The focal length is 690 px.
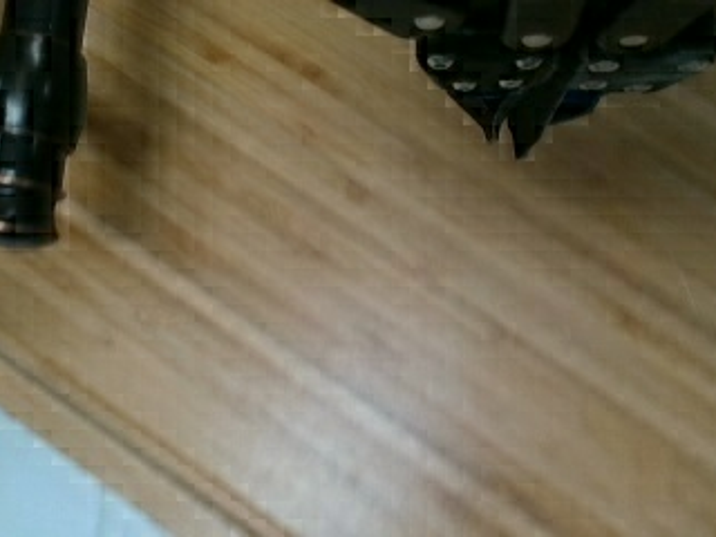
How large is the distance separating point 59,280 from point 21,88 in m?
0.091

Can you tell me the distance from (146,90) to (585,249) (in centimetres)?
17.8

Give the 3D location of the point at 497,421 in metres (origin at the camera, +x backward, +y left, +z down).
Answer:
(-0.247, -0.050, 0.055)

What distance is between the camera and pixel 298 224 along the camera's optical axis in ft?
0.856

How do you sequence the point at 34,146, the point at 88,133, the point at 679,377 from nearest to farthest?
the point at 34,146
the point at 679,377
the point at 88,133

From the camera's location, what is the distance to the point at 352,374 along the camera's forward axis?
0.253 m

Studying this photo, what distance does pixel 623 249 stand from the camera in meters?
0.250

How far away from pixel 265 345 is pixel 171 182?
0.073 meters

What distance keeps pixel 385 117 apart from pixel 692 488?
0.566ft

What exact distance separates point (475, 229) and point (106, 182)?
0.142 m

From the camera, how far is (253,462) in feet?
0.830

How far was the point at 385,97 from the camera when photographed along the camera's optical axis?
26.3 centimetres

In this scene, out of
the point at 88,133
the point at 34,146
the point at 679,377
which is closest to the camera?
the point at 34,146

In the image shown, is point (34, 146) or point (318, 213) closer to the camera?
point (34, 146)

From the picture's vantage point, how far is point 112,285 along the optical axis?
0.866ft

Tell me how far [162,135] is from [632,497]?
21.8 centimetres

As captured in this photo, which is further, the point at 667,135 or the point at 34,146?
the point at 667,135

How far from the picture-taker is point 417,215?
10.14 inches

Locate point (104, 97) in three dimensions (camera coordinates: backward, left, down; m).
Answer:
(-0.272, 0.099, -0.067)

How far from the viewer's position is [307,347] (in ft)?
0.839

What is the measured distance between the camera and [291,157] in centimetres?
26.4

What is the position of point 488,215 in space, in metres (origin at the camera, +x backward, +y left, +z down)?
(-0.255, -0.049, -0.020)
